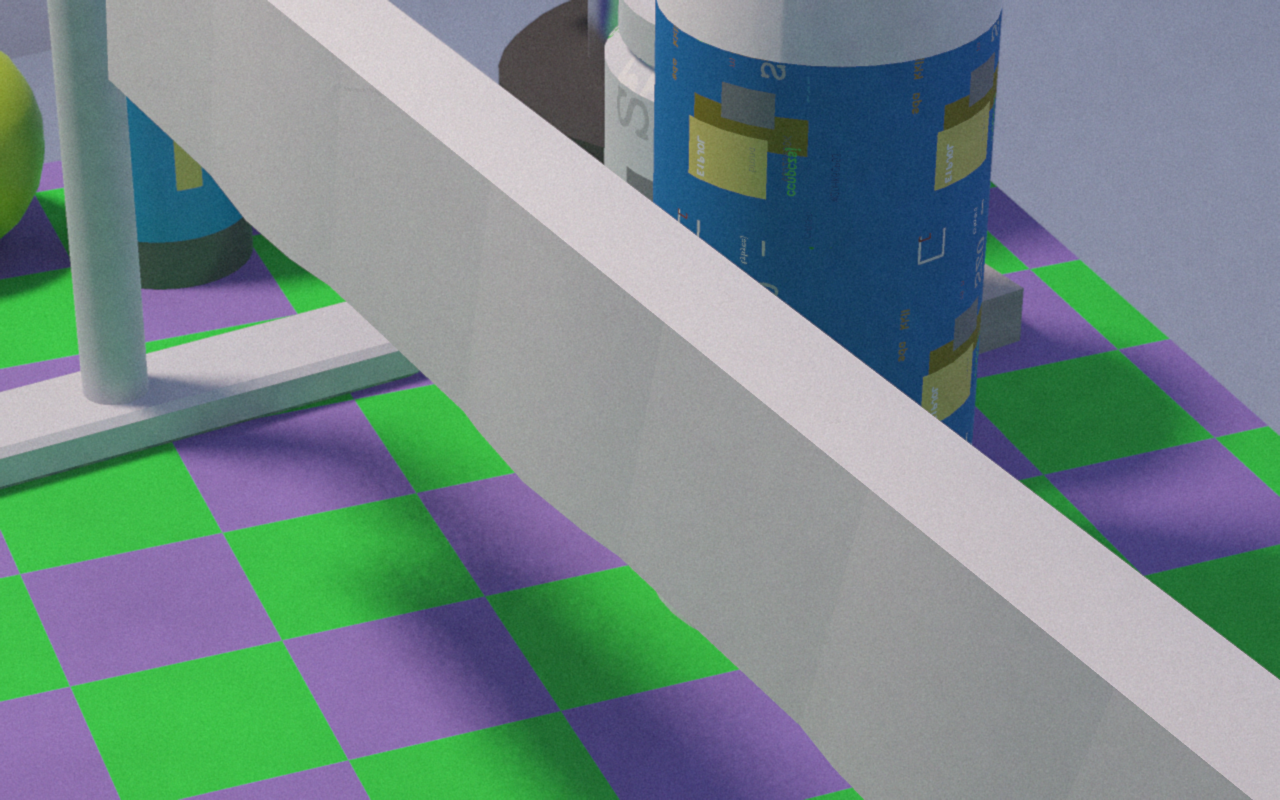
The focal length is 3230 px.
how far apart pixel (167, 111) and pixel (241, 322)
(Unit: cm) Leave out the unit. 18.4
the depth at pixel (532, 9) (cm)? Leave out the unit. 345.4
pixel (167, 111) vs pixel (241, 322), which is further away pixel (241, 322)
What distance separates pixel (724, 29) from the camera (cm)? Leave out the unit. 68.1
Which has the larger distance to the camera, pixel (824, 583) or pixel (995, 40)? pixel (995, 40)
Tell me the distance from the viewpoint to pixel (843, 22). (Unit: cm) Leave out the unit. 67.1
